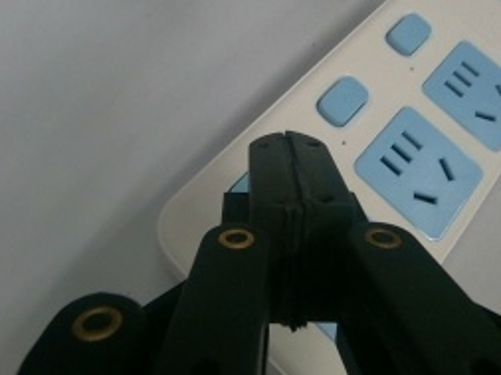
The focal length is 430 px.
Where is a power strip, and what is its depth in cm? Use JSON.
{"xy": [422, 98], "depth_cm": 15.0}
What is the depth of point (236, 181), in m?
0.128
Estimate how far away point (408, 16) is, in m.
0.162
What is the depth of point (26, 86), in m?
0.159
